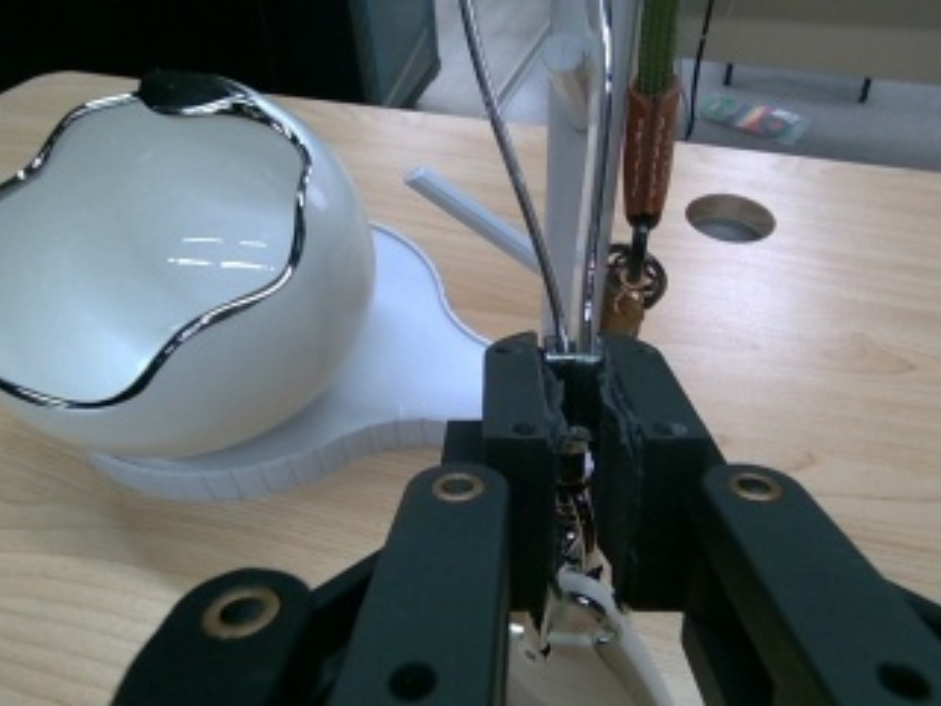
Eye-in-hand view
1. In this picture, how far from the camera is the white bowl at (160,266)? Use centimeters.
about 25.8 centimeters
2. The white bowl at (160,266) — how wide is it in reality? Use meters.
about 0.118 meters
